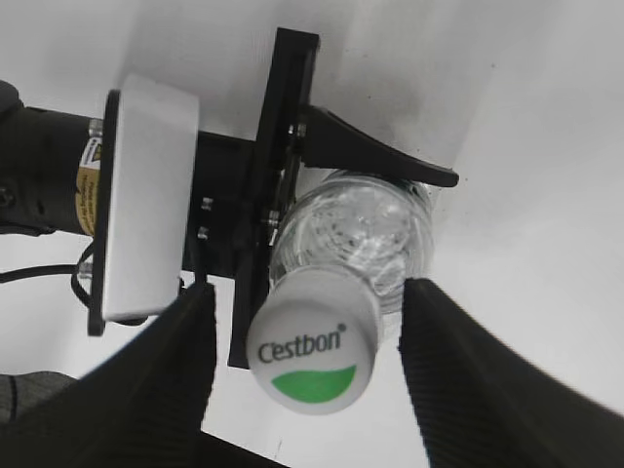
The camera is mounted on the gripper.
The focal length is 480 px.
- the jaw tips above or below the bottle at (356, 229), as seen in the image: below
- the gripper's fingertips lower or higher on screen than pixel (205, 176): lower
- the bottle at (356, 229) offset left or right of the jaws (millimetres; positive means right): 17
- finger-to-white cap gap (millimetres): 10
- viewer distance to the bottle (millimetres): 168
